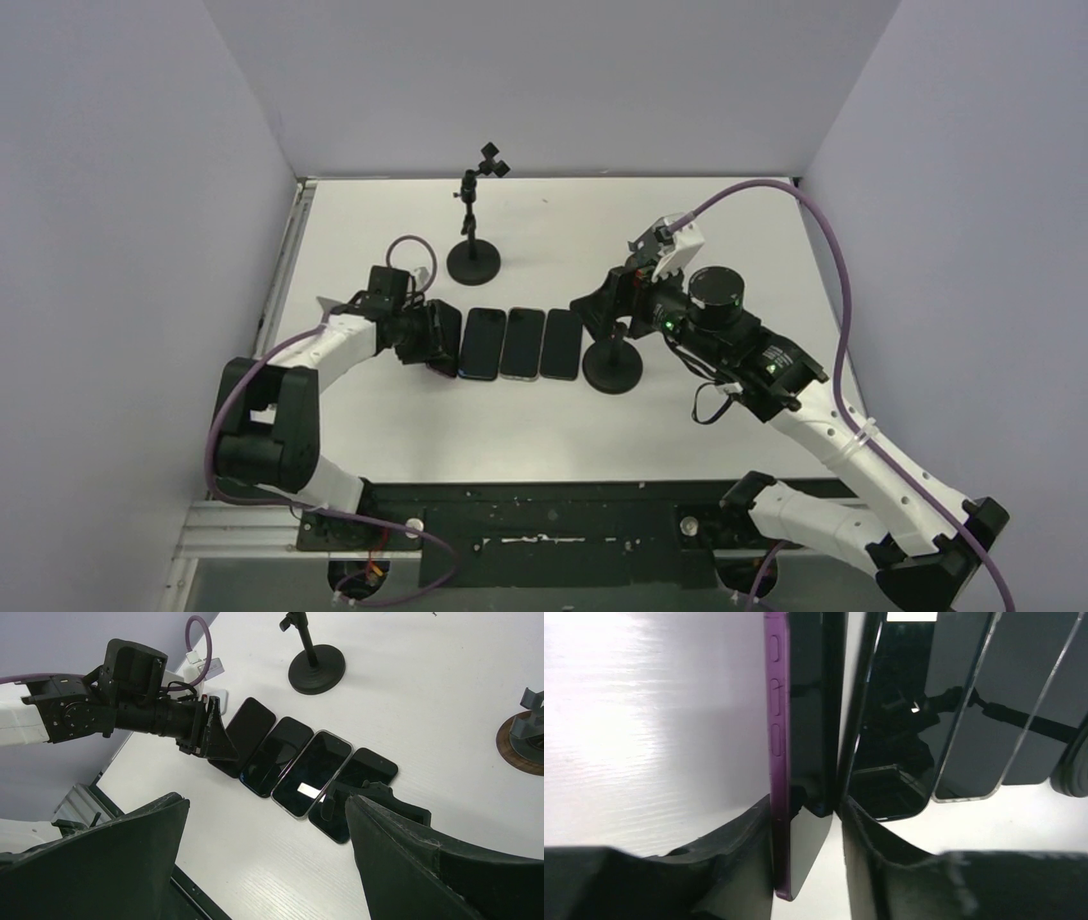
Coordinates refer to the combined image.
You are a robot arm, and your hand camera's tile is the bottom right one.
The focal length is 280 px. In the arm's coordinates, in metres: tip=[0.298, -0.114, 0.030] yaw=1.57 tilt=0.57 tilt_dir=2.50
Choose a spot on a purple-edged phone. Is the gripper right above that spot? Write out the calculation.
Purple-edged phone: at (779, 740)
Spot straight below the gripper: (811, 800)
Offset right in the picture ≈ -0.021 m
Offset up in the picture ≈ 0.048 m
Picture right, in the arm's axes = (cos(yaw), sin(yaw)) = (cos(1.57), sin(1.57)) = (0.001, 1.000)
Picture up, in the arm's axes = (-sin(yaw), cos(yaw)) = (-1.000, 0.001)
Move = offset right × picture right + offset up × picture up = -0.021 × (0.001, 1.000) + 0.048 × (-1.000, 0.001) = (-0.048, -0.021) m
New position = tip + move = (0.298, -0.114) + (-0.048, -0.021) = (0.250, -0.135) m
Distance to move = √((-0.048)² + (-0.021)²) = 0.052 m
Lined up (within 0.02 m)? 0.052 ≥ 0.02, so no
